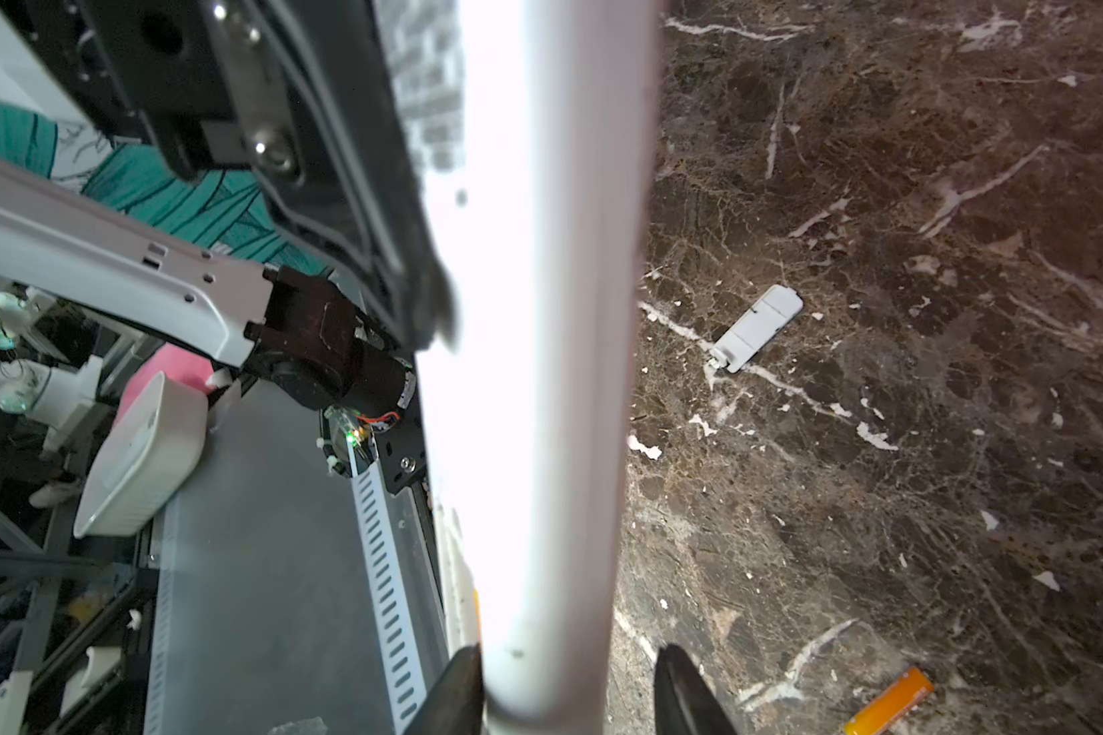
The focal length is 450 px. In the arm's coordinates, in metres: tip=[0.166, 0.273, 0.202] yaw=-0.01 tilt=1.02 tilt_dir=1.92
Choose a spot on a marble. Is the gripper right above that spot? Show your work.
Marble: pixel (947, 165)
Going straight down, the gripper lands at: (560, 671)
Gap right in the picture ≈ 0.169 m
Gap up in the picture ≈ 0.250 m
Picture right, in the arm's axes = (cos(yaw), sin(yaw)) = (cos(-0.01), sin(-0.01)) = (1.000, -0.010)
Picture up, in the arm's axes = (-sin(yaw), cos(yaw)) = (0.010, 1.000)
Move = gap right × picture right + gap up × picture up = 0.169 × (1.000, -0.010) + 0.250 × (0.010, 1.000) = (0.172, 0.248) m
Target = tip + move = (0.166, 0.273) + (0.172, 0.248) = (0.338, 0.521) m
Distance to move = √(0.172² + 0.248²) = 0.302 m
Lined up (within 0.02 m)? 0.302 ≥ 0.02, so no
